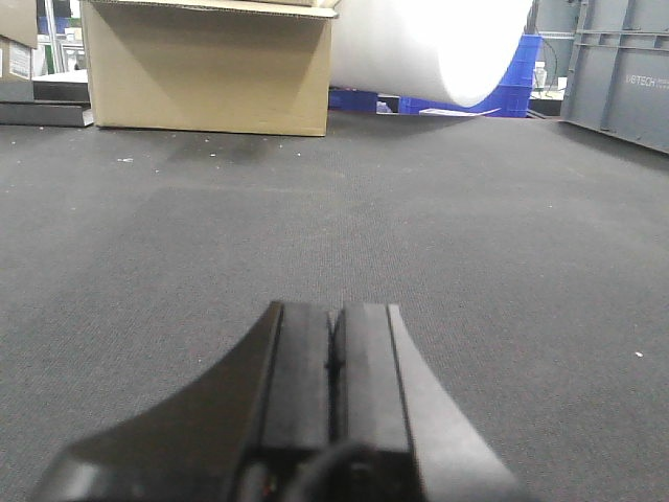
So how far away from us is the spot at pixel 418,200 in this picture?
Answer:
Around 672 millimetres.
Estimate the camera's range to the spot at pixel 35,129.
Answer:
It's 944 millimetres away.
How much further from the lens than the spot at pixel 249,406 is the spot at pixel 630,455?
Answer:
205 millimetres behind.
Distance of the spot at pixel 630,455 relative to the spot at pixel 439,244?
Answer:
Around 282 millimetres.
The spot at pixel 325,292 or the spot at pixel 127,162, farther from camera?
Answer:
It's the spot at pixel 127,162.
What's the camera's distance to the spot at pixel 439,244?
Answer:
536 millimetres.
